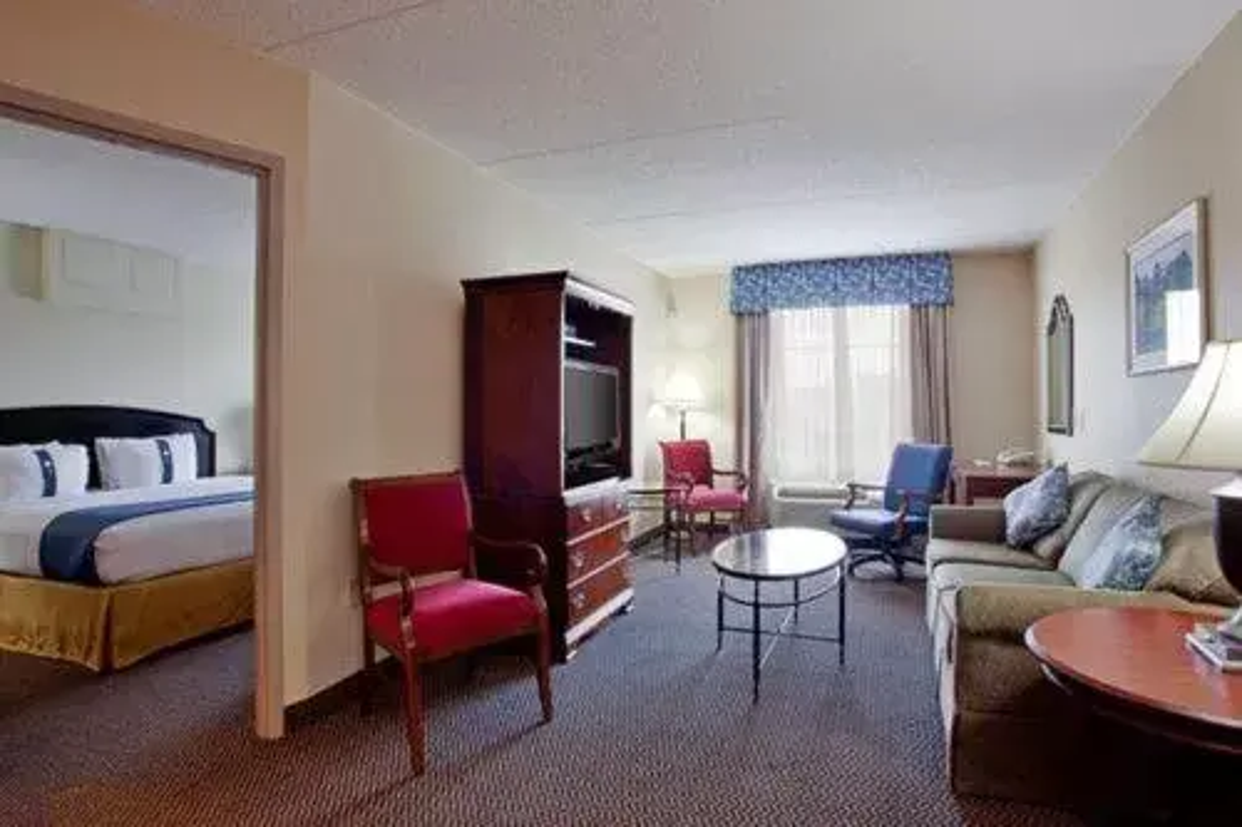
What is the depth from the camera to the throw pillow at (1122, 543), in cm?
250.6
